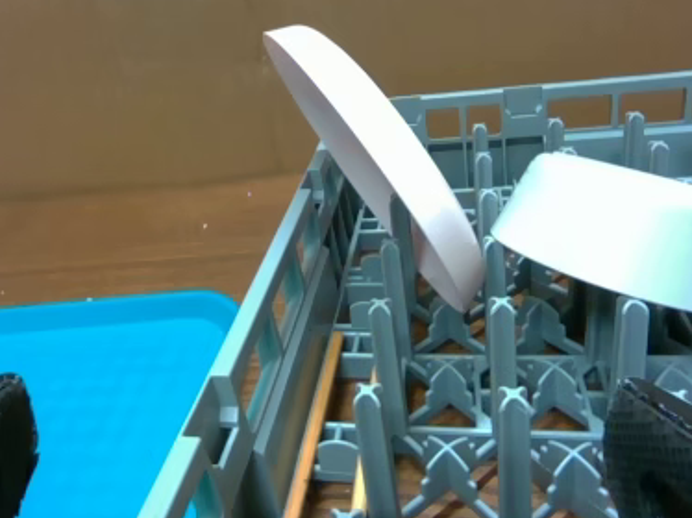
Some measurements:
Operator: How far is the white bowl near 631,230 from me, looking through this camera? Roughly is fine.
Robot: Roughly 25 centimetres from the viewpoint.
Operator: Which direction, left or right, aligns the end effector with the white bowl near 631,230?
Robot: Right!
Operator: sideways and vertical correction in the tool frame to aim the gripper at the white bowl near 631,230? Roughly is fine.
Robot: It's 13 centimetres right and 5 centimetres down in the gripper's frame.
